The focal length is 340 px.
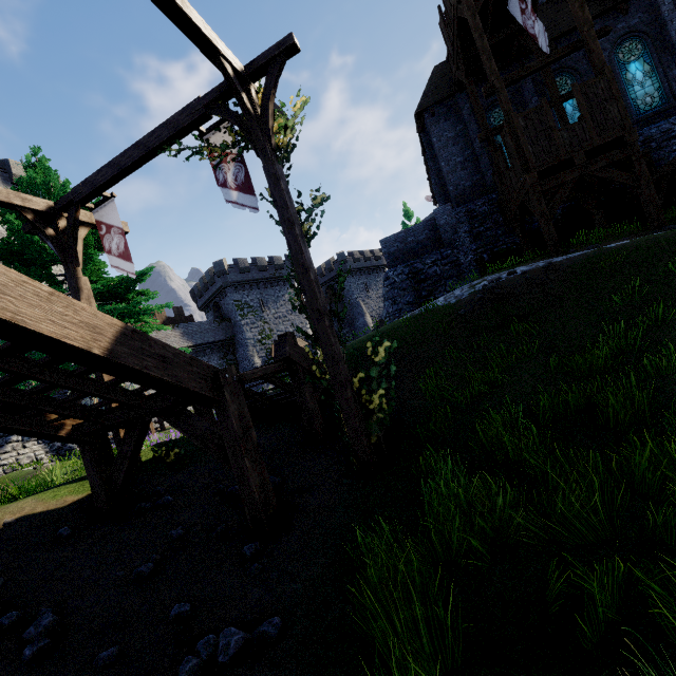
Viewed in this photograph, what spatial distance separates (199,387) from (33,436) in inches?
130

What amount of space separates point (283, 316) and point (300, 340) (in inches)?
154

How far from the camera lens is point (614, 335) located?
6.83 metres

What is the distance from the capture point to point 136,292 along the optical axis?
39.7 feet

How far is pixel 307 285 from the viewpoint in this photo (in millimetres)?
6062

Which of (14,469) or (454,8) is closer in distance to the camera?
(454,8)

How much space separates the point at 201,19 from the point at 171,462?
8673 mm

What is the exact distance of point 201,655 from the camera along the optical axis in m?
3.05

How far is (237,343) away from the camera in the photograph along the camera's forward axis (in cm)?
4091

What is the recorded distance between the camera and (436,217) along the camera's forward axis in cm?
1875

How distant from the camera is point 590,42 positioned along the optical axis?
36.6 feet

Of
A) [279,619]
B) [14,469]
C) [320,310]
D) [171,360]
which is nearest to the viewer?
[279,619]

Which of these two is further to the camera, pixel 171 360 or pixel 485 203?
pixel 485 203

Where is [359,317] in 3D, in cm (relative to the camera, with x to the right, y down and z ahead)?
(342, -325, 5331)

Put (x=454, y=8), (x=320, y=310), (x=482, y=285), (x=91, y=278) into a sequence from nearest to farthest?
(x=320, y=310) → (x=482, y=285) → (x=91, y=278) → (x=454, y=8)

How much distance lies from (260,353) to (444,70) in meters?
31.9

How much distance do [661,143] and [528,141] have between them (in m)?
9.34

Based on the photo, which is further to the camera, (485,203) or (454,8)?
(485,203)

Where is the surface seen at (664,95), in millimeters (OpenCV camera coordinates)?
(15535, -11520, 16062)

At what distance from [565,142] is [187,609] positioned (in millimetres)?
15613

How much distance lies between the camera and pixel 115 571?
472 cm

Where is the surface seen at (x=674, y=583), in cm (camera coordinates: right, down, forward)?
(241, 176, 242)

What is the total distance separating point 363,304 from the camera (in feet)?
178
